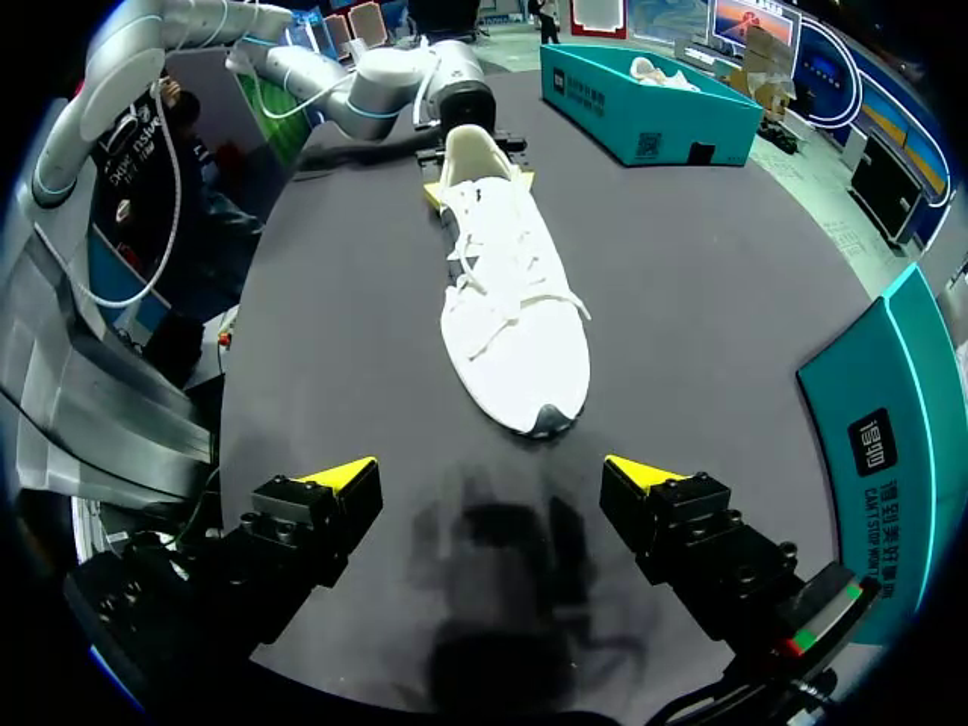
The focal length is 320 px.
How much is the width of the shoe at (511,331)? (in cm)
Approx. 9.8 cm.

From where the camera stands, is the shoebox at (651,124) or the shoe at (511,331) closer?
The shoe.

